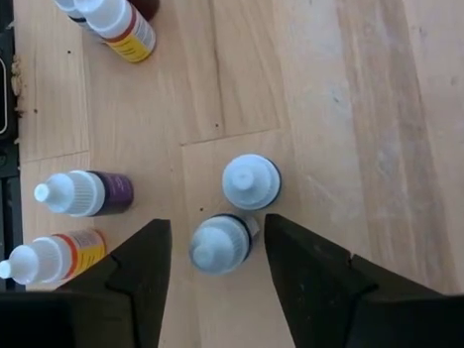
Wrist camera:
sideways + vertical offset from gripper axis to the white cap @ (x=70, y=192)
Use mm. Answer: 51 mm left and 9 mm up.
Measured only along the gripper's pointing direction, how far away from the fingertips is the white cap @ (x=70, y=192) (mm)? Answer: 6 mm.
